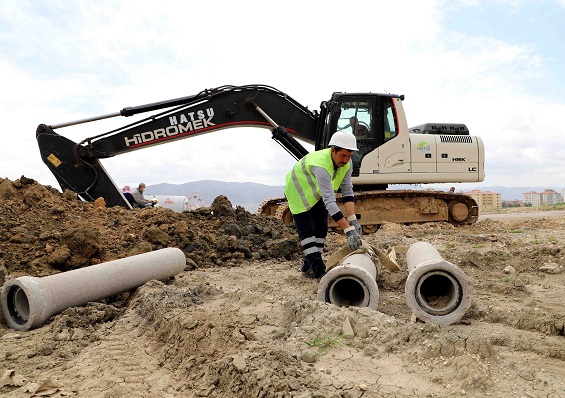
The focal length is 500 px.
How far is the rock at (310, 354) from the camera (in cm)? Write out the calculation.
Opposite edges: (300, 355), (317, 355)
True size ≈ 10.6 cm
Apparent size = 317 - 300 = 17 px
Depth = focal length * true size / apparent size = 500 * 10.6 / 17 = 311.8 cm
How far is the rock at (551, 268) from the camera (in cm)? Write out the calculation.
Opposite edges: (538, 268), (562, 268)
True size ≈ 29.3 cm
Apparent size = 562 - 538 = 24 px
Depth = focal length * true size / apparent size = 500 * 29.3 / 24 = 610.4 cm
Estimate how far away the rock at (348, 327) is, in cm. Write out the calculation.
Opposite edges: (345, 318), (352, 337)
True size ≈ 14.2 cm
Apparent size = sqrt((352 - 345)^2 + (337 - 318)^2) = 20 px
Depth = focal length * true size / apparent size = 500 * 14.2 / 20 = 355.0 cm
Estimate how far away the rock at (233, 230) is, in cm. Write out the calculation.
Opposite edges: (224, 228), (241, 234)
True size ≈ 30.5 cm
Apparent size = sqrt((241 - 224)^2 + (234 - 228)^2) = 18 px
Depth = focal length * true size / apparent size = 500 * 30.5 / 18 = 847.2 cm
